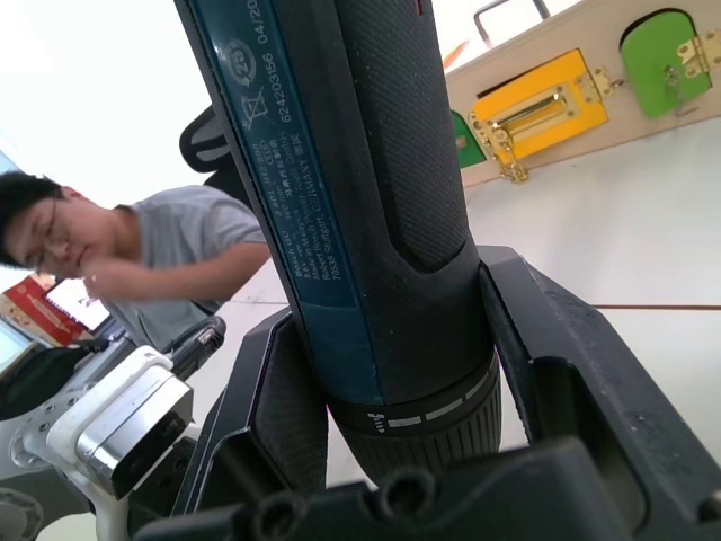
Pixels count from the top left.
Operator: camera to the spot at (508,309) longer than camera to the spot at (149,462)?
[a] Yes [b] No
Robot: [b]
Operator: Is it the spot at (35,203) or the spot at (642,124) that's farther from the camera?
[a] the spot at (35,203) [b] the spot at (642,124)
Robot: [a]
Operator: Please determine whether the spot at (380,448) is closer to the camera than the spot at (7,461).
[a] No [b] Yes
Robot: [b]
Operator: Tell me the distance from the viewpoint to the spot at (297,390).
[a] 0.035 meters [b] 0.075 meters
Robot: [b]
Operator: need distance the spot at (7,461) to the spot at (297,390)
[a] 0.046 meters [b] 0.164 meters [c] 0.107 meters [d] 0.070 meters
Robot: [b]
